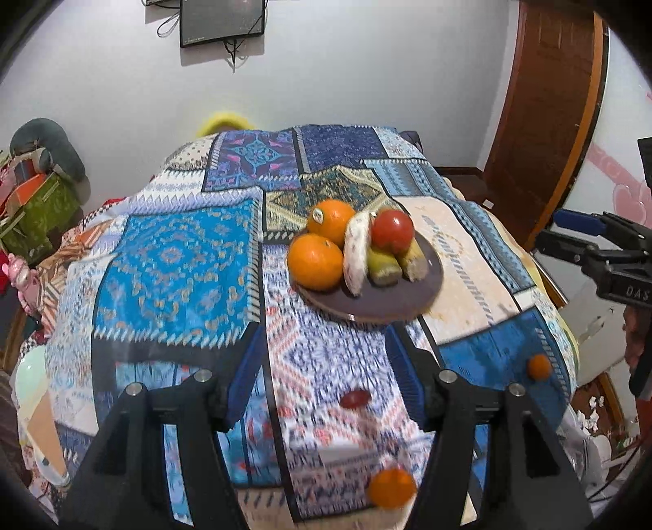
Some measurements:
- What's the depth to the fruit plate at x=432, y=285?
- 28.1 centimeters
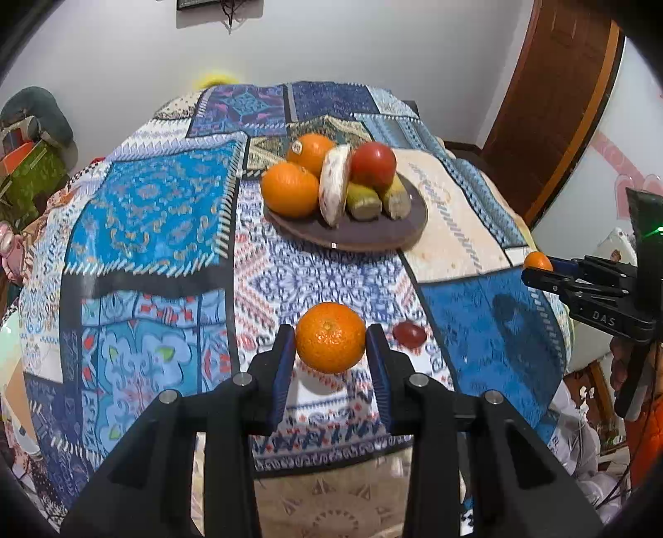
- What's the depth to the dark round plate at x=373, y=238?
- 26.0 centimeters
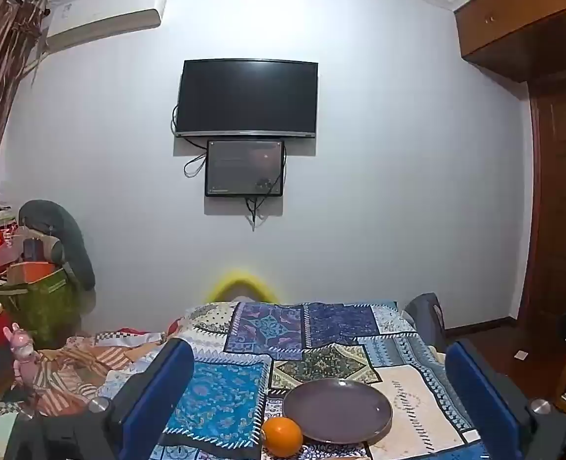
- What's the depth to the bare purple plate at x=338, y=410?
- 46.6 centimeters
